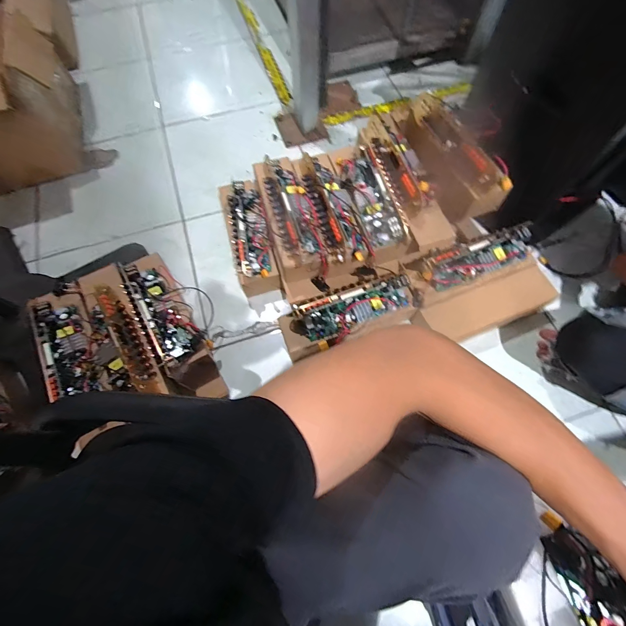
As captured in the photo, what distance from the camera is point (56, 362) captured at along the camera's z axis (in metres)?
0.631

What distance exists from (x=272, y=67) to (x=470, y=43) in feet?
2.211

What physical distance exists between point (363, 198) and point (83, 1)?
5.028 ft

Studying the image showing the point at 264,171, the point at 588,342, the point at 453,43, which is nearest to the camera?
the point at 588,342

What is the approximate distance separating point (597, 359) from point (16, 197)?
1481 millimetres

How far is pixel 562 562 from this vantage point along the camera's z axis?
346 mm

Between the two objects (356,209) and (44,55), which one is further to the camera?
(44,55)

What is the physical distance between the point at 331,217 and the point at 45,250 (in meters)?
0.775

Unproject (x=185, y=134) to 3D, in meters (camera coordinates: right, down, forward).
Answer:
(-0.403, -0.565, 1.026)

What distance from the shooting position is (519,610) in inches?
13.33

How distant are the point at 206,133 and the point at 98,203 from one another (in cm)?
38.2

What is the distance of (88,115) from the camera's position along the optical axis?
3.468 feet

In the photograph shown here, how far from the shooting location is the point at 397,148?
73.7 cm

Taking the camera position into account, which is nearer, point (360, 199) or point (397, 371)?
point (397, 371)

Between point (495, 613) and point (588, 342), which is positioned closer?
point (495, 613)

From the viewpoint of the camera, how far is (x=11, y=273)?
85.8 centimetres

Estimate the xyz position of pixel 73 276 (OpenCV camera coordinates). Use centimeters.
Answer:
(-58.7, -8.9, 79.7)

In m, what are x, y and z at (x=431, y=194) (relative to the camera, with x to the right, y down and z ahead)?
(0.273, -0.275, 0.752)

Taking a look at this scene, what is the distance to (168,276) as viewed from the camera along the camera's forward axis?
731 mm

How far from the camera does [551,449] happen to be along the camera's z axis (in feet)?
0.763

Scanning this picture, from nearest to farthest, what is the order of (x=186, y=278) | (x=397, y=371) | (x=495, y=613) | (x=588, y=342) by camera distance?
(x=397, y=371) < (x=495, y=613) < (x=588, y=342) < (x=186, y=278)

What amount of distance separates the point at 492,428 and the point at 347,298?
0.480 metres

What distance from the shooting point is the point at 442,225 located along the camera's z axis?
0.727 metres
